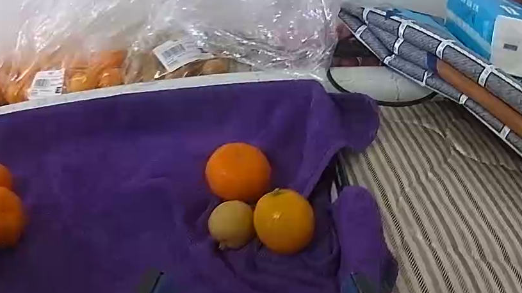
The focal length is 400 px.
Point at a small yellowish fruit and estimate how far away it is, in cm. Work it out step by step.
Location: (230, 224)
Edges: (229, 200), (232, 248)
Size in the image = sqrt((232 - 229)^2 + (248 - 200)^2) = 48 px
Real size: about 2.6 cm
Distance from the camera = focal length * real size / size in the image = 400 * 2.6 / 48 = 21.7 cm
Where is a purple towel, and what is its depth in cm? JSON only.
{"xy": [120, 154], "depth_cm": 30.2}
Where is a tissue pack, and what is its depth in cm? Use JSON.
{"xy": [505, 32], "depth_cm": 28.4}
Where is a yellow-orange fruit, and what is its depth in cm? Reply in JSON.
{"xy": [284, 221], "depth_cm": 20.1}
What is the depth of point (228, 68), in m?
0.359
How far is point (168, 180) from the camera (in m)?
0.268
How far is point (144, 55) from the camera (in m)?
0.375
